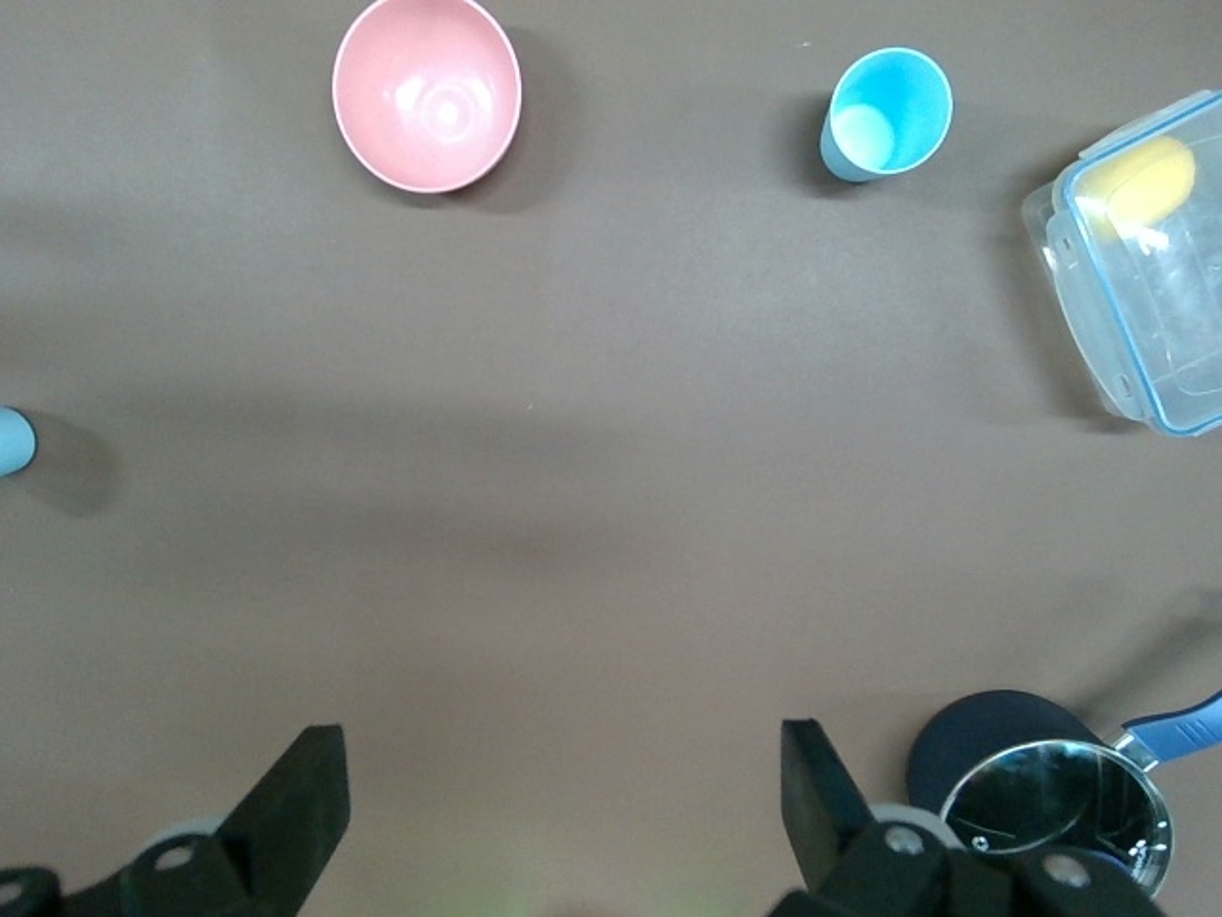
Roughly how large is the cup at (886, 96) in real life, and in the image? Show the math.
True span ≈ 8.5 cm
Edge pixels: (886, 48), (886, 174)
Span in pixels = 174 - 48 = 126 px
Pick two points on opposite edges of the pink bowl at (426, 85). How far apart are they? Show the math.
True span ≈ 13.3 cm
Edge pixels: (333, 96), (520, 96)
Span in pixels = 520 - 333 = 187 px
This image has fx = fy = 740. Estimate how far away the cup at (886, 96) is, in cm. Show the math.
Depth = focal length * true span / span in pixels = 740 * 8.5 / 126 = 49.9 cm
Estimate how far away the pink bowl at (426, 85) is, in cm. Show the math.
Depth = focal length * true span / span in pixels = 740 * 13.3 / 187 = 52.6 cm
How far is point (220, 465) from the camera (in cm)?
62.6
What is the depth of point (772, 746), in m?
0.639
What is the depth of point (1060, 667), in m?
0.608
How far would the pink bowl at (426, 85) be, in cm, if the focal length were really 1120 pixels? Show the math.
Depth = focal length * true span / span in pixels = 1120 * 13.3 / 187 = 79.7 cm
